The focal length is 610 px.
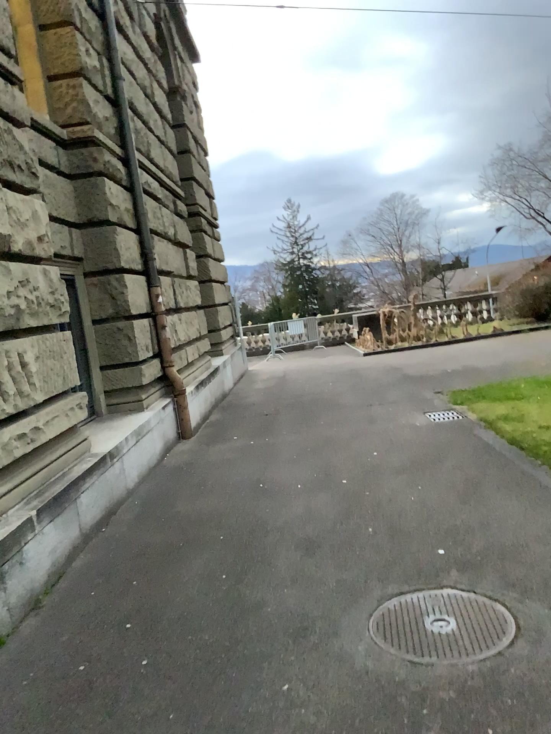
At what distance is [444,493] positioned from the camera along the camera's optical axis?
4504 mm

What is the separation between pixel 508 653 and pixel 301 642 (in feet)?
2.87

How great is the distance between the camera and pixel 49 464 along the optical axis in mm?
4152

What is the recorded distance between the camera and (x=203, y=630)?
2936 millimetres

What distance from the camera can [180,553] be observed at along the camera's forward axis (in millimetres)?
3910

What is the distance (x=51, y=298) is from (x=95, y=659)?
8.81 ft

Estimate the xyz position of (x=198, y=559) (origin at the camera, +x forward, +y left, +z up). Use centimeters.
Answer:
(380, 47, -125)

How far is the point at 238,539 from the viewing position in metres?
4.07

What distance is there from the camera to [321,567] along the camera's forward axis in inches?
138

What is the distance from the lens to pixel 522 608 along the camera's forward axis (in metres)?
2.83

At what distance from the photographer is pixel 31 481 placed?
12.7 feet

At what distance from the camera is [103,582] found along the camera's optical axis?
358cm

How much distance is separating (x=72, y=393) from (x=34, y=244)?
3.82ft

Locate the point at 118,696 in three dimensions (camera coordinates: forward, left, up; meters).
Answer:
(2.48, 0.64, -1.37)

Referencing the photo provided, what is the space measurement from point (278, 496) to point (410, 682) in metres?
2.60

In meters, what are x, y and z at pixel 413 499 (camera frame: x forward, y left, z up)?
(4.47, -1.02, -1.02)
